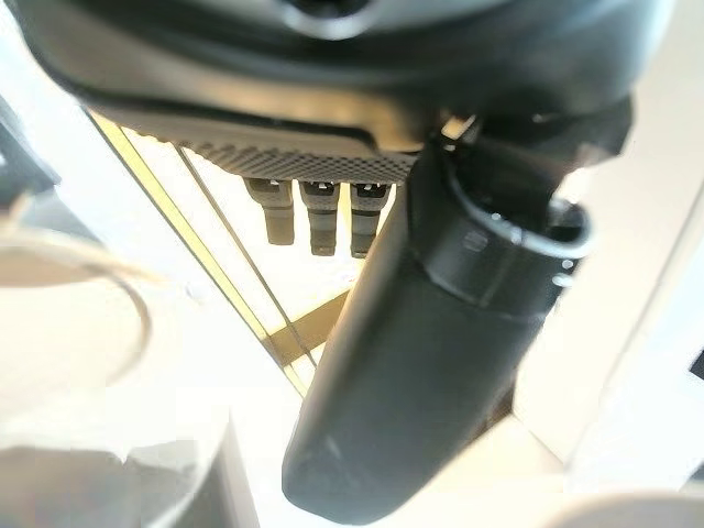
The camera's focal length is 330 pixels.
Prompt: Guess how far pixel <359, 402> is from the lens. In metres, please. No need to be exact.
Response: approx. 0.07 metres

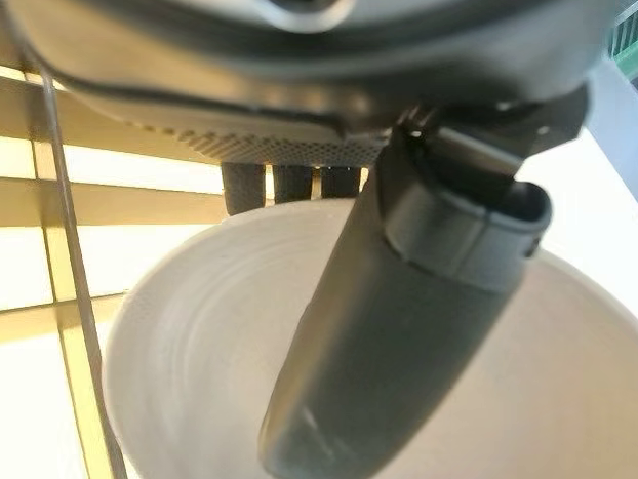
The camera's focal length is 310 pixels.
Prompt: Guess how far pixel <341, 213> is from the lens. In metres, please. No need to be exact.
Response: approx. 0.09 metres

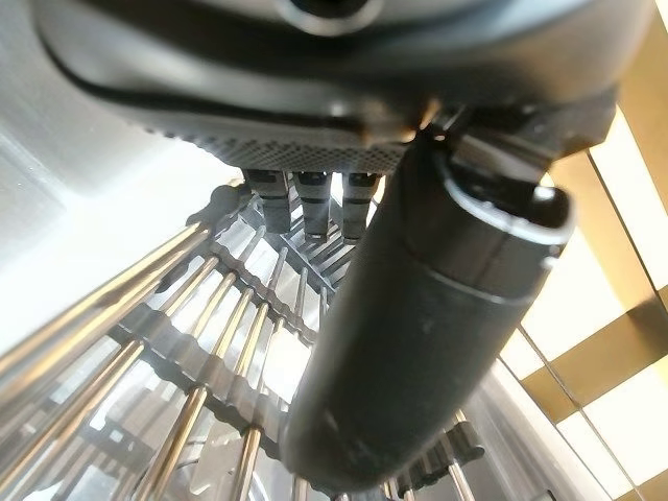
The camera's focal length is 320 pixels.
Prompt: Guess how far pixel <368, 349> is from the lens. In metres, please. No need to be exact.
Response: approx. 0.06 metres

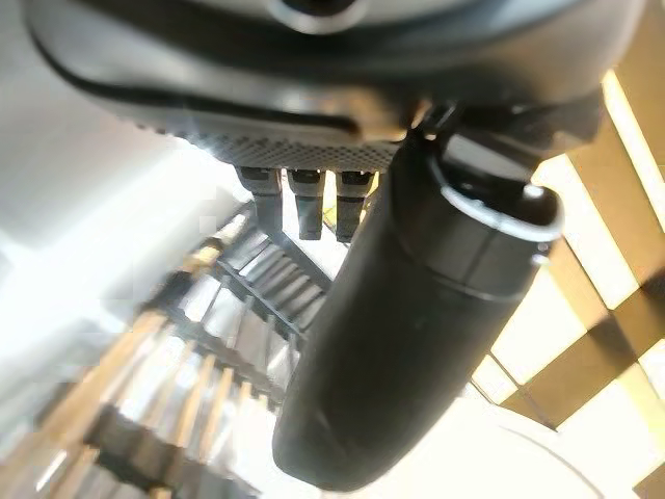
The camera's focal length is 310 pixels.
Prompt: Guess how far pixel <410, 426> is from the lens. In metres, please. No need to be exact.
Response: approx. 0.07 metres

